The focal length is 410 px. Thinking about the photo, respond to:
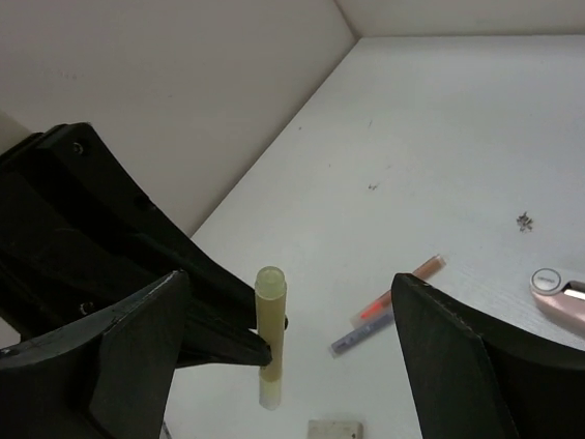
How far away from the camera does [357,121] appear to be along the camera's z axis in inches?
25.82

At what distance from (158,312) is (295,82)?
72.4 cm

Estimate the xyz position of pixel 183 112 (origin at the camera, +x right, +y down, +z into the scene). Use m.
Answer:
(-0.182, -0.179, 0.682)

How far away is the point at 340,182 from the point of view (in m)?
0.595

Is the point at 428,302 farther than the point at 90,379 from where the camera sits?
Yes

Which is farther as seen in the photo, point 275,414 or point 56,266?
point 275,414

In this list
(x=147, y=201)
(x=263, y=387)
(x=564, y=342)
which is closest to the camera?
(x=147, y=201)

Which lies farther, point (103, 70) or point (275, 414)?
point (103, 70)

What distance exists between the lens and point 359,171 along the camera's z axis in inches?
23.02

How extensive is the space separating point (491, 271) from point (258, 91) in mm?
519

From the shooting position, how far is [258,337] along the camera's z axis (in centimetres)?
16.6

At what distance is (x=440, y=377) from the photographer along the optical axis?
0.101 m

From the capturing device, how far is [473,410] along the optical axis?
0.083 m

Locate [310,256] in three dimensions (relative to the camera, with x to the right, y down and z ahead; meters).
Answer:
(0.023, 0.049, 0.543)

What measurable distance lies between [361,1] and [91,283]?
729 mm

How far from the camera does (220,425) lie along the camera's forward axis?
1.531ft

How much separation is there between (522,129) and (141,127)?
54.1 cm

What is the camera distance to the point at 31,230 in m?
0.144

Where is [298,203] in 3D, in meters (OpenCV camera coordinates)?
(0.009, -0.024, 0.621)

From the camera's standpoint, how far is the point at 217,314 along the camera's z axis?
166 mm

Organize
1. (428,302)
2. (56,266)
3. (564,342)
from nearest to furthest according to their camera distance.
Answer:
1. (428,302)
2. (56,266)
3. (564,342)

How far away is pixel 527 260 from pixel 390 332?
5.73 inches

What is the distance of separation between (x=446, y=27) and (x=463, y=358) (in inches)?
26.64
